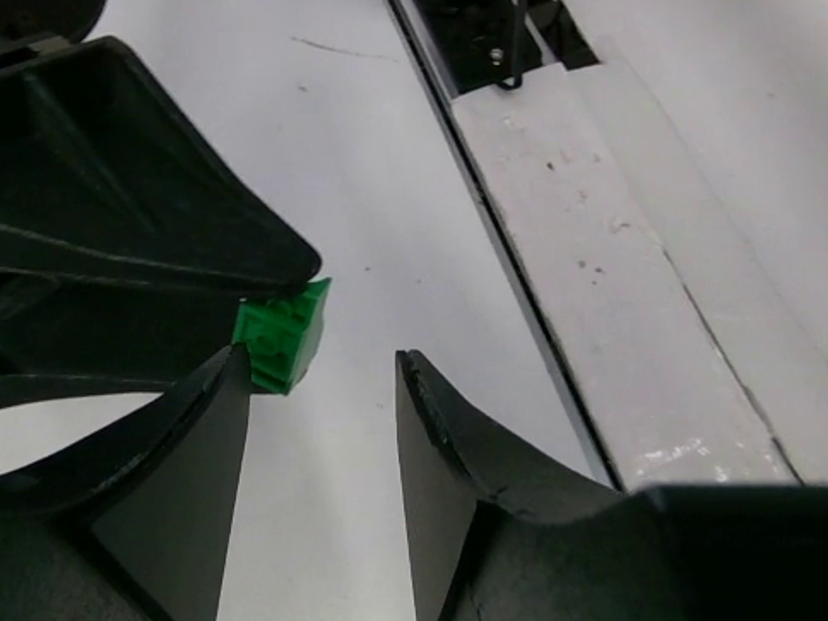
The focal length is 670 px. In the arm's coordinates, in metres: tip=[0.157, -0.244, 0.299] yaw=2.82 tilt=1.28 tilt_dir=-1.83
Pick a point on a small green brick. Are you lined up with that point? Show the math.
Small green brick: pixel (277, 331)
Spot straight below the gripper: (439, 491)
Offset right in the image ≈ -0.009 m
Offset up in the image ≈ 0.007 m
Image right, in the arm's axes = (cos(yaw), sin(yaw)) = (cos(2.82), sin(2.82)) = (-0.949, 0.316)
Image up, in the arm's axes = (-sin(yaw), cos(yaw)) = (-0.316, -0.949)
Move = offset right × image right + offset up × image up = -0.009 × (-0.949, 0.316) + 0.007 × (-0.316, -0.949) = (0.006, -0.009) m
Goal = tip + move = (0.157, -0.244) + (0.006, -0.009) = (0.163, -0.253) m
Length of the move = √(0.006² + (-0.009)²) = 0.011 m
Lined up (within 0.02 m)? 0.011 < 0.02, so yes
